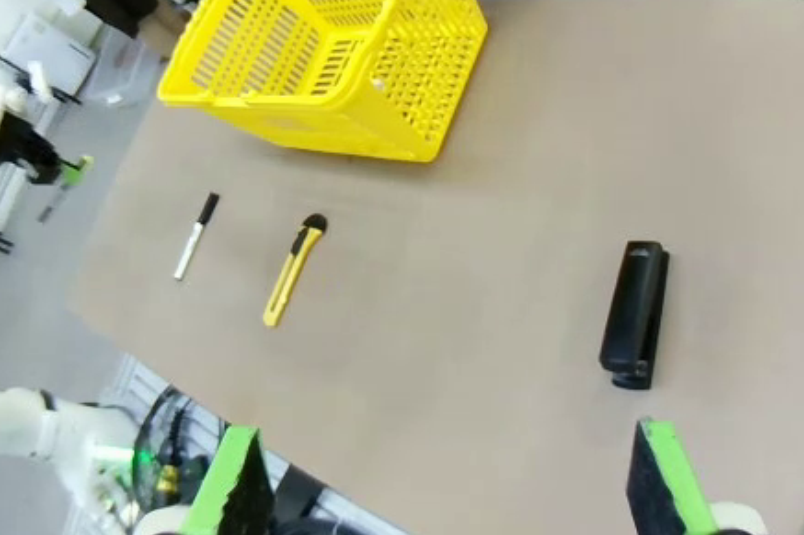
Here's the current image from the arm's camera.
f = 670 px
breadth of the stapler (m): 0.04
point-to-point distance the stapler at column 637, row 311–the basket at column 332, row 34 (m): 0.62
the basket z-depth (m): 0.91
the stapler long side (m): 0.12
